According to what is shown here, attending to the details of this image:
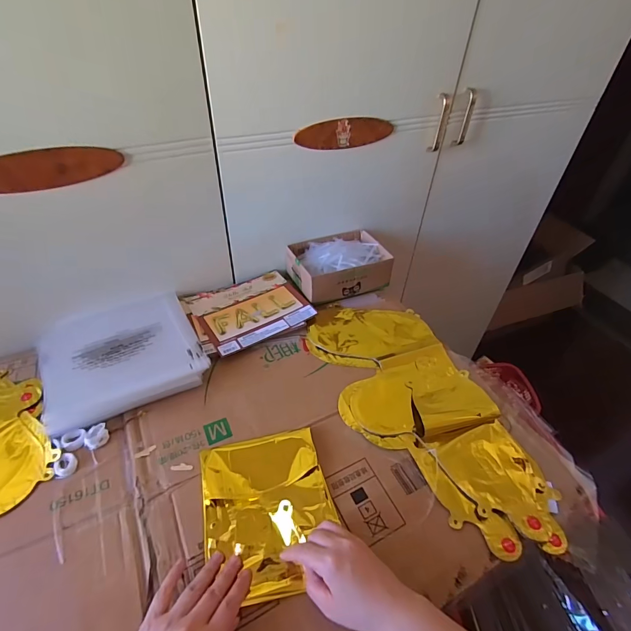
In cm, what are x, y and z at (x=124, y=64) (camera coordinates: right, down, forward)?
(-31.1, -40.9, 59.8)

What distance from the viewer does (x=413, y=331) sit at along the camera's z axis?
654mm

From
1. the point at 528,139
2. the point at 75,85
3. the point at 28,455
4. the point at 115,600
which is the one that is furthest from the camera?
the point at 528,139

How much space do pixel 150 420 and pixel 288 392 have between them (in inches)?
7.85

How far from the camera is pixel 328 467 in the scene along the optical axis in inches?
18.86

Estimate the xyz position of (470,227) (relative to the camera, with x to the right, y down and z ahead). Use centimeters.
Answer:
(56.2, -32.0, 133.1)

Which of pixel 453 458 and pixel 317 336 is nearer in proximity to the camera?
pixel 453 458

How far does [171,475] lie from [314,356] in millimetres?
274

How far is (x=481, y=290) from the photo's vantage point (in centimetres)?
139.1

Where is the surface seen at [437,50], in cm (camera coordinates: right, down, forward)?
(22.4, -48.7, 67.5)

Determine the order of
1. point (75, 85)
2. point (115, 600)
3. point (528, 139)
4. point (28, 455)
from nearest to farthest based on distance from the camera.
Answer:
1. point (115, 600)
2. point (28, 455)
3. point (75, 85)
4. point (528, 139)

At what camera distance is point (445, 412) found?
1.762 ft

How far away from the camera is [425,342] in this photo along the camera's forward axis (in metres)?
0.633

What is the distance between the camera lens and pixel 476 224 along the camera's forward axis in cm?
131.2

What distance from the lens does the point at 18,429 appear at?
49.3 cm

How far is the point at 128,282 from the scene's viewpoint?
0.628m

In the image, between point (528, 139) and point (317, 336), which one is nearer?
point (317, 336)

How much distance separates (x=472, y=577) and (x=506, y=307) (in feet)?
5.088

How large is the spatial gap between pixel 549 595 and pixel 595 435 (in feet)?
4.450

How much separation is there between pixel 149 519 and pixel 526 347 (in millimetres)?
1953

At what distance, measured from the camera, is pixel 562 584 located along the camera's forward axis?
0.625 m

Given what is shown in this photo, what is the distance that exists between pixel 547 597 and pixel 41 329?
0.933 m

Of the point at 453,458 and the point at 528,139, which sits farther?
the point at 528,139
